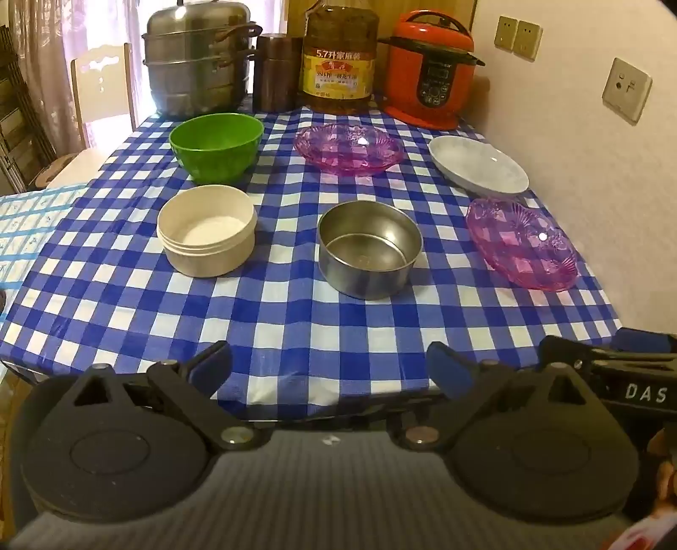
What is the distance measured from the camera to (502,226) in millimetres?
436

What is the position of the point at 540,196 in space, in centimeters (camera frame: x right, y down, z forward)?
(42.6, -14.4, 52.5)

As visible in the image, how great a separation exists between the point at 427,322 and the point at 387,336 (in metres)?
0.05

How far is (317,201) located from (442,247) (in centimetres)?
18.5

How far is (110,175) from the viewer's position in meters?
0.46

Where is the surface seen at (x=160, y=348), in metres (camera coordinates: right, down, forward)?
(-0.164, 0.078, 0.267)

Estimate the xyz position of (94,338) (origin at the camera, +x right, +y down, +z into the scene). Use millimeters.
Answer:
(-246, 74, 257)

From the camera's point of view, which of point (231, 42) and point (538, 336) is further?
point (231, 42)

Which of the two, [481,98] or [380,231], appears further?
[481,98]

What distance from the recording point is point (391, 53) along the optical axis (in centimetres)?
59.9

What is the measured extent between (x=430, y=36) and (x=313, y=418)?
2.396 ft

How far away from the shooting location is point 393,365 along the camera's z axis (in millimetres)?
278

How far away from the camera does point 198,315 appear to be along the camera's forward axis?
0.985 feet

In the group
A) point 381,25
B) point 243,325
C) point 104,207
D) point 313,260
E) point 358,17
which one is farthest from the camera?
point 381,25

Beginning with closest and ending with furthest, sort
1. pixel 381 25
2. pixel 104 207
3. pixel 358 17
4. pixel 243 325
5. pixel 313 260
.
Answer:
pixel 243 325
pixel 313 260
pixel 104 207
pixel 358 17
pixel 381 25

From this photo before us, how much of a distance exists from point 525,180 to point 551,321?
303 mm

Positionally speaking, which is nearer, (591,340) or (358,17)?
(591,340)

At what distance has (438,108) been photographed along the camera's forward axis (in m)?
0.63

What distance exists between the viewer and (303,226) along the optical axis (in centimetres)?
40.6

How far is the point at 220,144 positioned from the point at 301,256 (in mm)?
286

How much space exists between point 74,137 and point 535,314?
96.32 inches

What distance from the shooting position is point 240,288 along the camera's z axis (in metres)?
0.33

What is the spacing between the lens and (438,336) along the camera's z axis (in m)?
0.30
